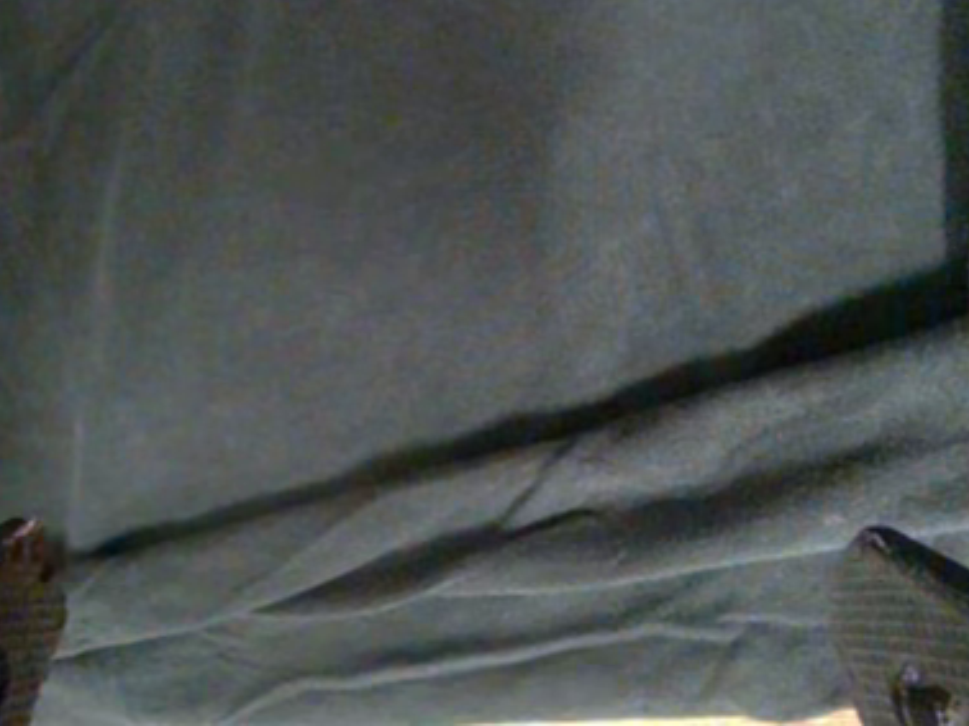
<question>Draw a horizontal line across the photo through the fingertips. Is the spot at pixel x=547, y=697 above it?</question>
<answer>no</answer>
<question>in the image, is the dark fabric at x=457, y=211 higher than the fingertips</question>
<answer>yes</answer>
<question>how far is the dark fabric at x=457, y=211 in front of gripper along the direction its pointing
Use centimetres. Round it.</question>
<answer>14 centimetres</answer>
